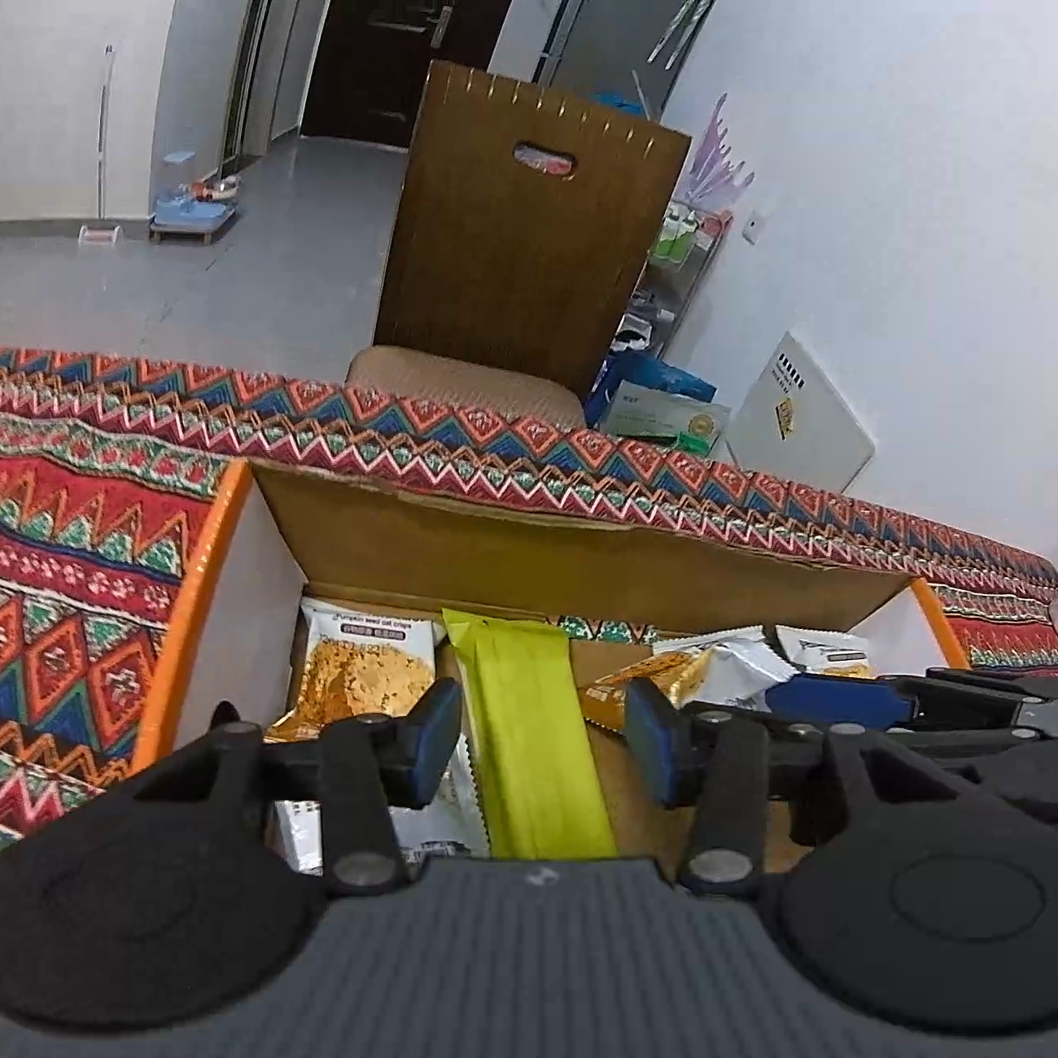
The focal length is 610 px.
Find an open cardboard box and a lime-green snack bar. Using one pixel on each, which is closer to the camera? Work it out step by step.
Open cardboard box: at (574, 562), depth ≈ 24.5 cm
Lime-green snack bar: at (534, 733), depth ≈ 20.9 cm
Compare the depths: 20.9 < 24.5
Closer to the camera: lime-green snack bar
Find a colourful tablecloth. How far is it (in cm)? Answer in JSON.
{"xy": [45, 587], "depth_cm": 19.5}
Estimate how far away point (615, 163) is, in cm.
75.4
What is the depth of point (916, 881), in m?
0.049
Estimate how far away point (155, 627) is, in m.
0.209
